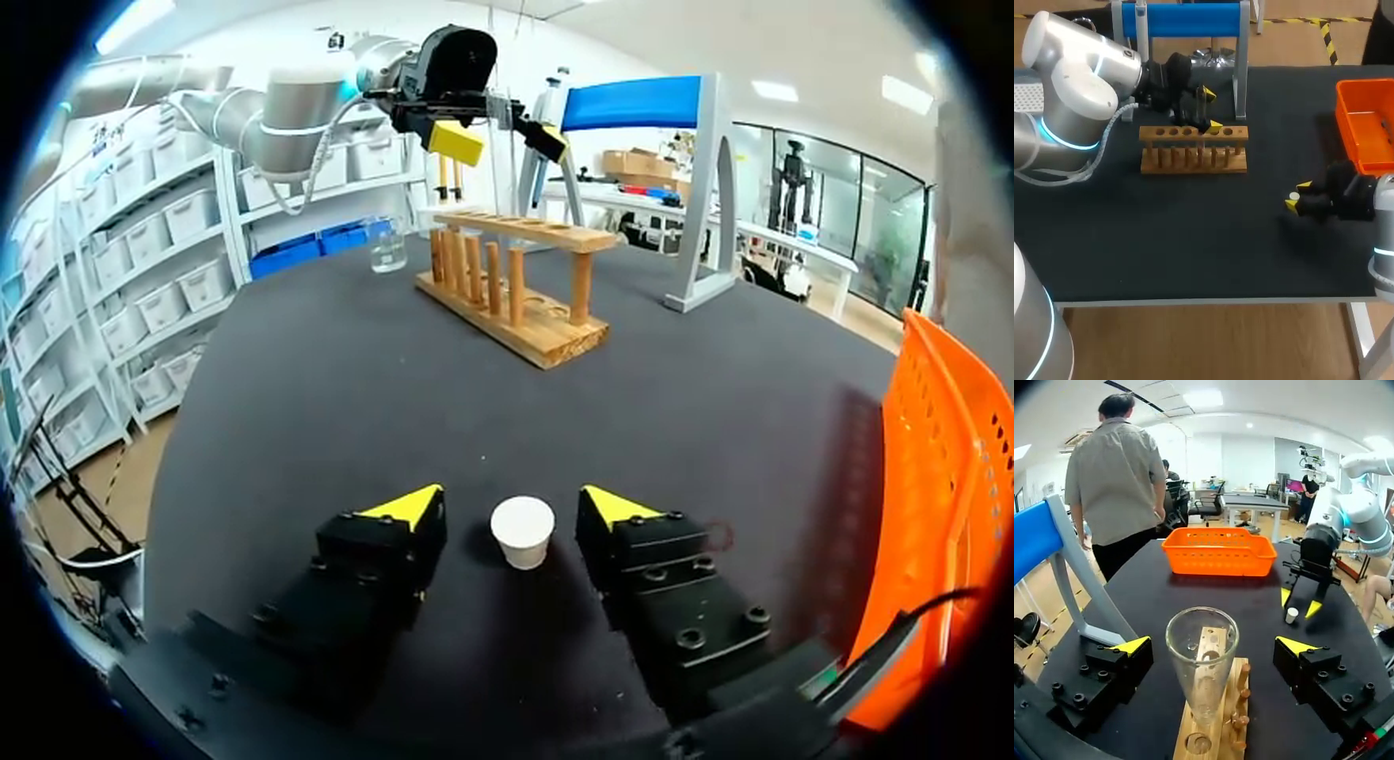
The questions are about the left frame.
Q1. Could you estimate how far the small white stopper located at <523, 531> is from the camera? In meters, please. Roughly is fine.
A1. 0.10m

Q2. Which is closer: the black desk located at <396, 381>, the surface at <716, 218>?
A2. the black desk located at <396, 381>

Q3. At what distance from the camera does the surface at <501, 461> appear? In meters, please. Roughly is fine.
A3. 0.16m

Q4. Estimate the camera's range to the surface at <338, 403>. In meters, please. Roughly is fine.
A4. 0.20m

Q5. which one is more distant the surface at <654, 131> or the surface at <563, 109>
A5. the surface at <654, 131>

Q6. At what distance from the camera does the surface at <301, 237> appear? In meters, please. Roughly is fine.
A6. 1.79m

